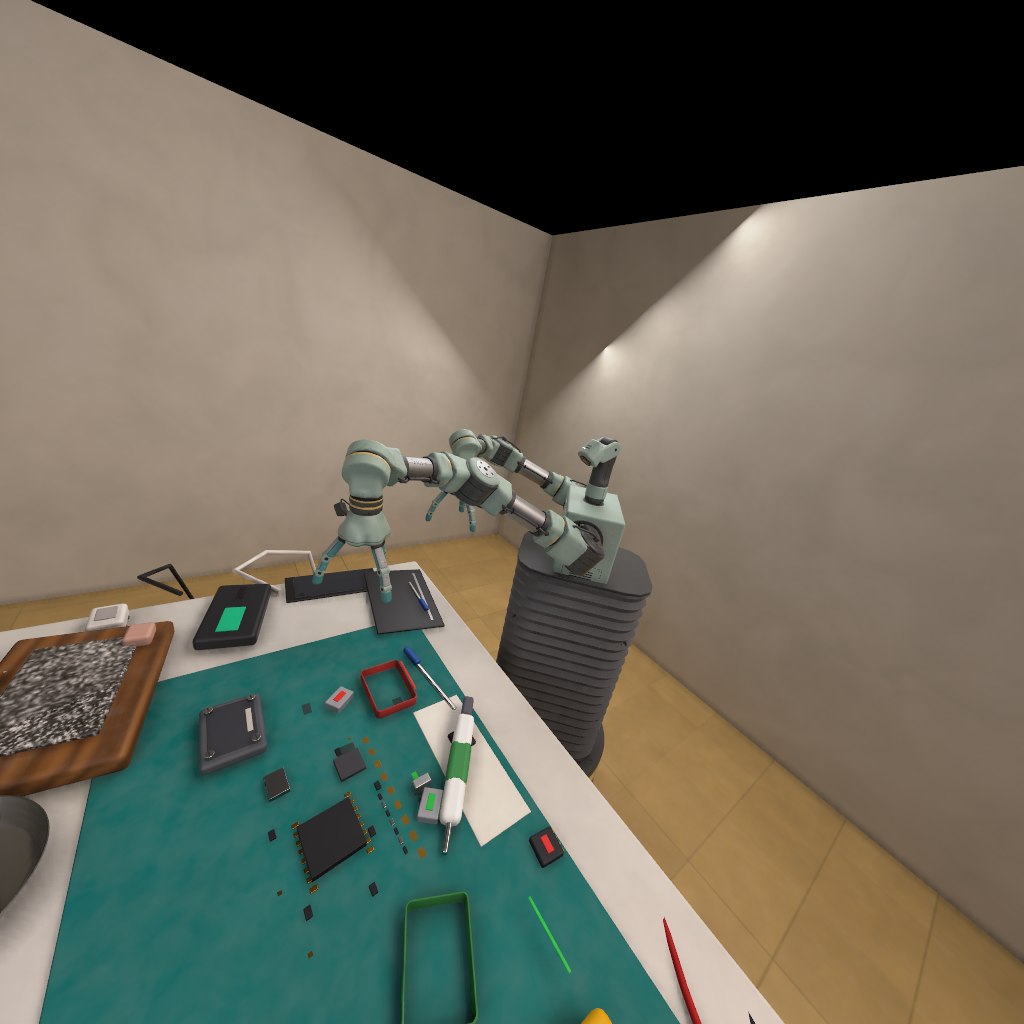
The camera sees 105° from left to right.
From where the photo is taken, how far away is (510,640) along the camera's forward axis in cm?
131.6

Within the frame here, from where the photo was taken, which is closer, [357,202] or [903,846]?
[903,846]

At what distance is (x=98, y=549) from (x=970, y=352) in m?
3.87

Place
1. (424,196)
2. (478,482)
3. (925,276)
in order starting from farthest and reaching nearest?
(424,196)
(925,276)
(478,482)

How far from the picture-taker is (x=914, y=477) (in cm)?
145.1

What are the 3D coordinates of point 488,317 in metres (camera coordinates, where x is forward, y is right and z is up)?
(2.776, -0.167, 1.382)

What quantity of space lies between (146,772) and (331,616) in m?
0.52

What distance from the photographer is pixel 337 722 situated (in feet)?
2.93

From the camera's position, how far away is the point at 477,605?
8.615 ft

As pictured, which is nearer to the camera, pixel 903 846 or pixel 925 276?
pixel 925 276

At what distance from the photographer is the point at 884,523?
152.8 centimetres

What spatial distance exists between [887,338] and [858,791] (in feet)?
6.10

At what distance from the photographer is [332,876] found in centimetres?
64.6

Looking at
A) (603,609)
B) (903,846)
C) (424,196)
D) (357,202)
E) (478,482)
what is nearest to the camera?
(478,482)

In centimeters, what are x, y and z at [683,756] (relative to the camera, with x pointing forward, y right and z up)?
(184.8, 81.1, -115.6)

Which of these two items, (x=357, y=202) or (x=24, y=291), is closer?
(x=24, y=291)

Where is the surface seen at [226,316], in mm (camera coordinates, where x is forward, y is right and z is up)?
(1975, -1443, 988)

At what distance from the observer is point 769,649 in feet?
6.22

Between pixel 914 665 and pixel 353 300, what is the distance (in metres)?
3.15

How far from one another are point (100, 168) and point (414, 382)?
1.56 metres

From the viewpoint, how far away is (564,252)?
2.72 meters

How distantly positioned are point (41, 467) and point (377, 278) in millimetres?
1879

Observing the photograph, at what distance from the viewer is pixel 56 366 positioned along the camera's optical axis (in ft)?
5.64
